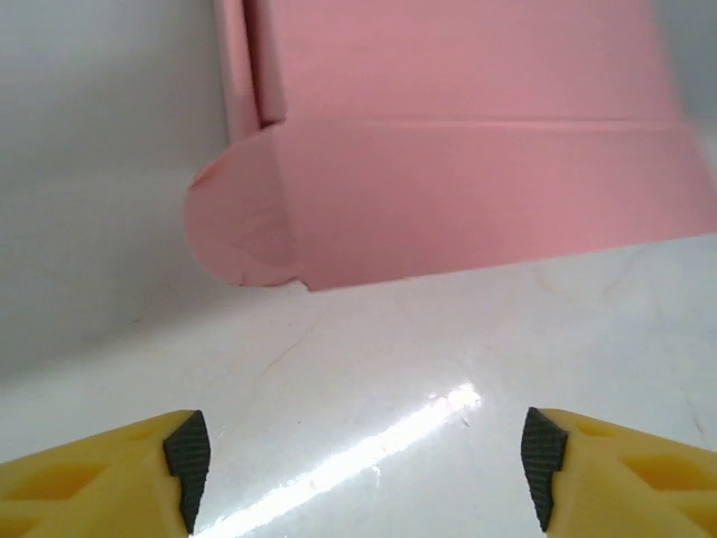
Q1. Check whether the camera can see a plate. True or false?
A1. False

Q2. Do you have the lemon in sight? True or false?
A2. False

